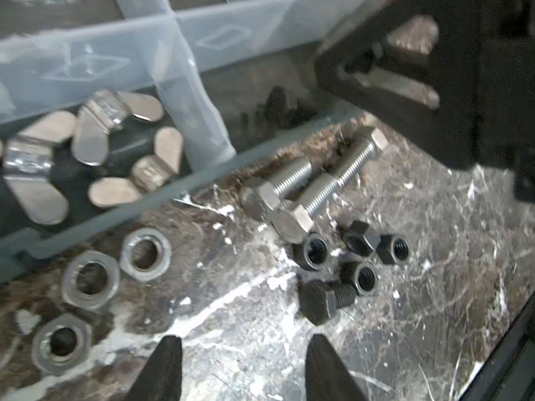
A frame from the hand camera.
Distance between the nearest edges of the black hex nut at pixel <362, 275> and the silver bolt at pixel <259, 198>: 6.0 cm
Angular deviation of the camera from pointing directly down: 29°
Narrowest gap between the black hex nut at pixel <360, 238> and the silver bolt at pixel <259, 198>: 4.3 cm
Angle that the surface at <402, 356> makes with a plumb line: 90°
